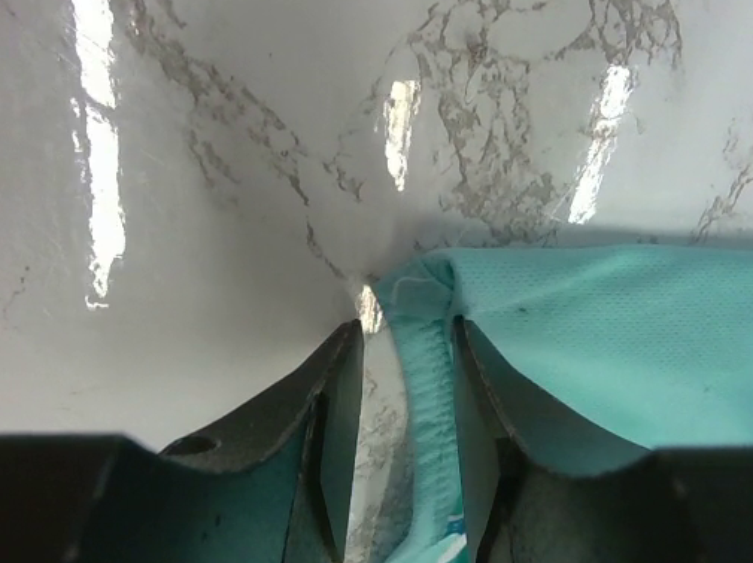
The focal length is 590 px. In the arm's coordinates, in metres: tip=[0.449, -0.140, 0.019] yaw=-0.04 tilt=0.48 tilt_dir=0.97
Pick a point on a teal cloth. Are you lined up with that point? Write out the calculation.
Teal cloth: pixel (676, 346)
Where the gripper would land: (399, 325)
Offset right in the image ≈ 0.086 m
Offset up in the image ≈ -0.020 m
Image right, in the arm's axes = (cos(yaw), sin(yaw)) = (cos(-0.04), sin(-0.04)) = (0.999, -0.040)
Image up, in the arm's axes = (-sin(yaw), cos(yaw)) = (0.040, 0.999)
Move = offset right × image right + offset up × image up = 0.086 × (0.999, -0.040) + (-0.020) × (0.040, 0.999) = (0.085, -0.023) m
Goal = tip + move = (0.449, -0.140) + (0.085, -0.023) = (0.534, -0.163) m
Distance to move = √(0.085² + (-0.023)²) = 0.088 m
Lined up (within 0.02 m)? 0.088 ≥ 0.02, so no
